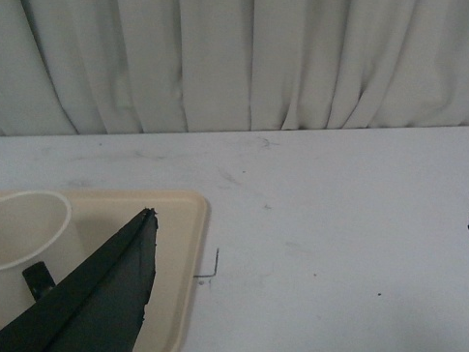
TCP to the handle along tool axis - 4.8 inches
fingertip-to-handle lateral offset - 7.3 inches to the left
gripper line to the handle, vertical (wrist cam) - 7.3 inches down
